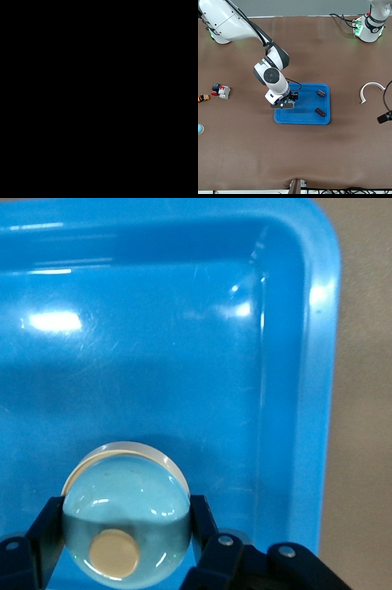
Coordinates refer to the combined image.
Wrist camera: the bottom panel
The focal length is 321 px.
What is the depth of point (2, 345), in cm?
18.5
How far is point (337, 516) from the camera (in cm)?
17.5
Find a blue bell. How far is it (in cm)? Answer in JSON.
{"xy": [126, 517], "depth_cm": 13.0}
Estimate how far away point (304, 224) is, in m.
0.127
